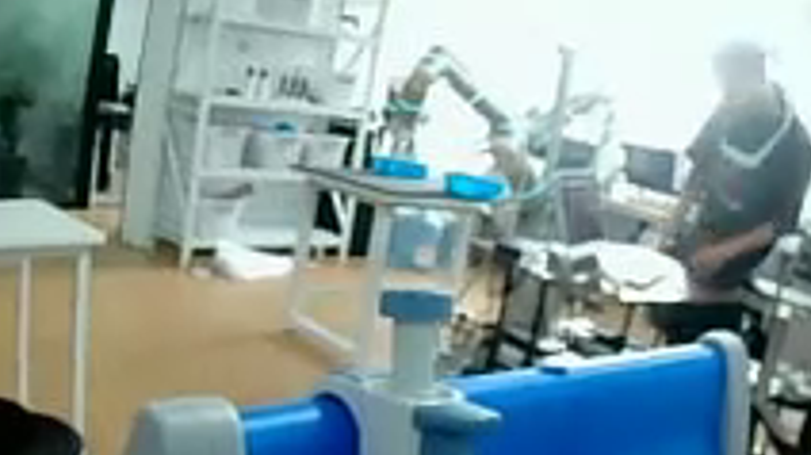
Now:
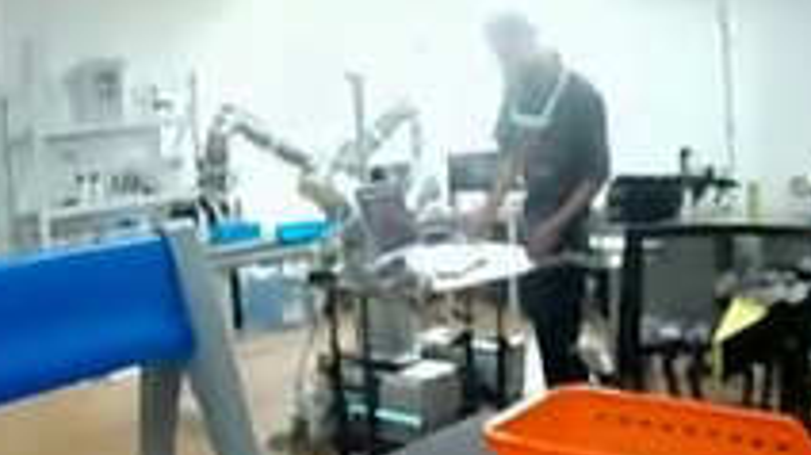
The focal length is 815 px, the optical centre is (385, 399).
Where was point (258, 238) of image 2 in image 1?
[423, 182]
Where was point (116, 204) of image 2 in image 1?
[279, 106]
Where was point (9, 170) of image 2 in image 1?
[178, 44]
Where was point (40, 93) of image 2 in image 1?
out of view
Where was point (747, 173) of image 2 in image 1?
out of view
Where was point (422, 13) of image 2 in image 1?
out of view
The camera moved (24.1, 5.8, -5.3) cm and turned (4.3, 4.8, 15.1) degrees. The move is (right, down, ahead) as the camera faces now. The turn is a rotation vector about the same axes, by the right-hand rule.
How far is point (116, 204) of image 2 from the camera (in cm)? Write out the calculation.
Same point in image 1: (279, 106)
Lens distortion: too large to triangulate
Estimated depth ≈ 467.2 cm
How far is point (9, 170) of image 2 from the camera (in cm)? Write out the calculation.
Same point in image 1: (178, 44)
Lens distortion: too large to triangulate
Estimated depth ≈ 437.4 cm
